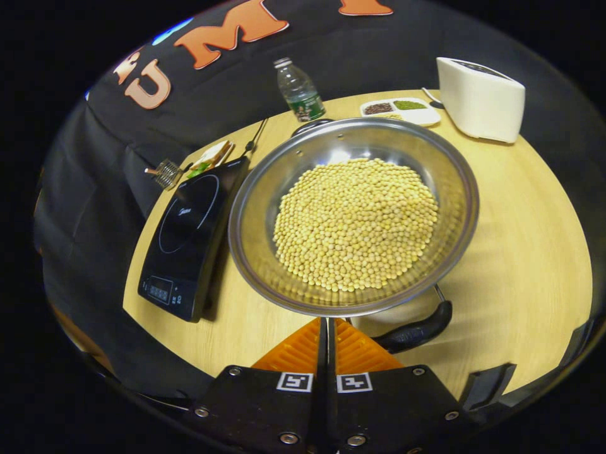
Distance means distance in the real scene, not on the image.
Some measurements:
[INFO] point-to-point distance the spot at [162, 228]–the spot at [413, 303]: 46.0 cm
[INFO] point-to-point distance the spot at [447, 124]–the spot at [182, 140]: 102.3 cm
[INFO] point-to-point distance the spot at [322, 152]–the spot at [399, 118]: 19.7 cm
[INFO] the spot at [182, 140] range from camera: 76.1 cm
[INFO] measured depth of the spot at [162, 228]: 35.7 cm
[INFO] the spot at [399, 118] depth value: 29.7 cm
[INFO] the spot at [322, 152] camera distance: 25.9 cm
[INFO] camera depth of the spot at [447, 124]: 25.8 cm
